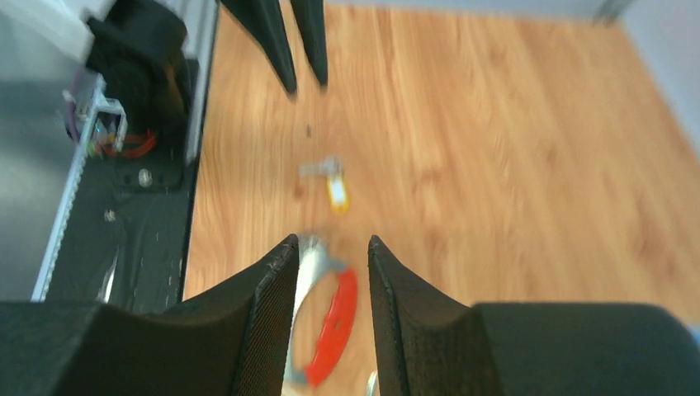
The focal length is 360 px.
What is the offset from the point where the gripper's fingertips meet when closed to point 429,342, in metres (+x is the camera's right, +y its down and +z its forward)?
(0.017, -0.001, -0.103)

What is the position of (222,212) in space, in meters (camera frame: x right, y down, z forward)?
(-0.137, 0.018, 0.392)

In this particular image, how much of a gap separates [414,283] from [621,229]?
490mm

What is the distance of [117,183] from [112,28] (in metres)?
0.162

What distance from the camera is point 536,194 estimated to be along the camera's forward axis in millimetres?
457

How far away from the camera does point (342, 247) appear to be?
1.286ft

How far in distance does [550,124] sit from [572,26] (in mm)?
251

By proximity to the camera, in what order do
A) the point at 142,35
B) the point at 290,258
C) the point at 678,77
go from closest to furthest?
the point at 290,258
the point at 142,35
the point at 678,77

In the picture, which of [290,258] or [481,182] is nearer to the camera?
[290,258]

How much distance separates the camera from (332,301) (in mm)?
364

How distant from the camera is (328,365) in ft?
1.101

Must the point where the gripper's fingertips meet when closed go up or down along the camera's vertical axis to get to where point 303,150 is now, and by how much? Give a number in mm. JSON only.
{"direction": "up", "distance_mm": 76}

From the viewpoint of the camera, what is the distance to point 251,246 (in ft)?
1.245

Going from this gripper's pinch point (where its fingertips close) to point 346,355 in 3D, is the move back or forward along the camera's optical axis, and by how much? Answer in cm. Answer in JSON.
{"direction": "forward", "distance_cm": 19.5}

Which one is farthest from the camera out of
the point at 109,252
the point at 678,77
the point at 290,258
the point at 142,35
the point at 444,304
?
the point at 678,77

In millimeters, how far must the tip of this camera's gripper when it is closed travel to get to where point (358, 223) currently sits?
259

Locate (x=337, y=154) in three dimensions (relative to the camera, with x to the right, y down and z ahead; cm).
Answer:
(-1.2, -5.1, 44.5)

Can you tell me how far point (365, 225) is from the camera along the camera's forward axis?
407 mm

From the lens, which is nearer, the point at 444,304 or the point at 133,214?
the point at 444,304

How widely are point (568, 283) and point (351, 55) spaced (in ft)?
1.358

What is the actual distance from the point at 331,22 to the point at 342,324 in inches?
17.50

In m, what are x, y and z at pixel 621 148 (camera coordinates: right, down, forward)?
(0.400, -0.070, 0.512)

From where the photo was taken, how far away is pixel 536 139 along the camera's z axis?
0.498m

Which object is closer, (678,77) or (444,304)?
(444,304)

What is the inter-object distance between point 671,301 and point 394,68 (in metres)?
0.455

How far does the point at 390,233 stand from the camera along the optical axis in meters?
0.407

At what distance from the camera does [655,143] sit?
0.526m
